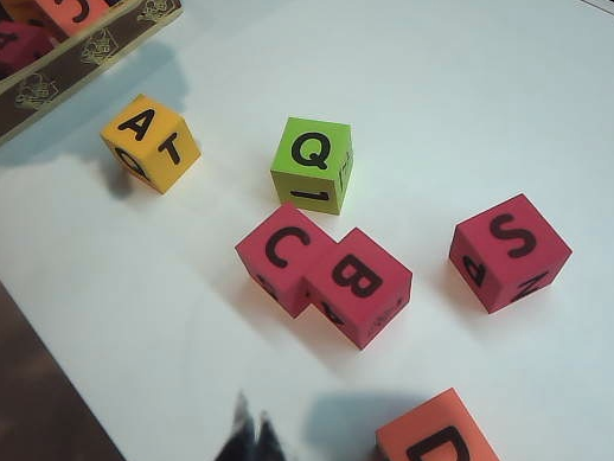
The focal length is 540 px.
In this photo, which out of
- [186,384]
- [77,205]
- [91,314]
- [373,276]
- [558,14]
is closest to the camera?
[373,276]

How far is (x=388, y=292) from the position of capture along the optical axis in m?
0.34

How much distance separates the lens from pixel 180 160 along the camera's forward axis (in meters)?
0.46

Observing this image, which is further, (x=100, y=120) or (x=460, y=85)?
(x=100, y=120)

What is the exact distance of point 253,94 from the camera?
1.654 ft

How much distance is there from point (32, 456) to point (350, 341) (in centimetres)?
102.6

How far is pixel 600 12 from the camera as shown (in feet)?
1.63

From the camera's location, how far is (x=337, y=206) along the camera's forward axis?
0.42 meters

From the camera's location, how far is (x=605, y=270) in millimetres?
381

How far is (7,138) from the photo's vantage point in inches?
20.24

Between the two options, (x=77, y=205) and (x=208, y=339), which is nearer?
(x=208, y=339)

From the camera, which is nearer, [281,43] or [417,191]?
[417,191]

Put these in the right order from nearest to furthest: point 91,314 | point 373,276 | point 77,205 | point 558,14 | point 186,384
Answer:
point 373,276 → point 186,384 → point 91,314 → point 77,205 → point 558,14

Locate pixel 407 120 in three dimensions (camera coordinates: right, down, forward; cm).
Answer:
(8.7, -9.6, 46.7)

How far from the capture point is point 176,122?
1.415ft

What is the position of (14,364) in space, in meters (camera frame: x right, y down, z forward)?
(-0.654, 0.300, 1.215)

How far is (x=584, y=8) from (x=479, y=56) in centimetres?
11.3

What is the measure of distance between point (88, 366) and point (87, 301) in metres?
0.05

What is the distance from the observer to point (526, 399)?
0.35 metres

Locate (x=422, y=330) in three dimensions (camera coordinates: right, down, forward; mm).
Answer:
(81, 69, 377)

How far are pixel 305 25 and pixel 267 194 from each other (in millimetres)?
200

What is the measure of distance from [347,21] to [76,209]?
31.2cm

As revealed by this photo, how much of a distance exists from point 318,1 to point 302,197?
24.7 cm
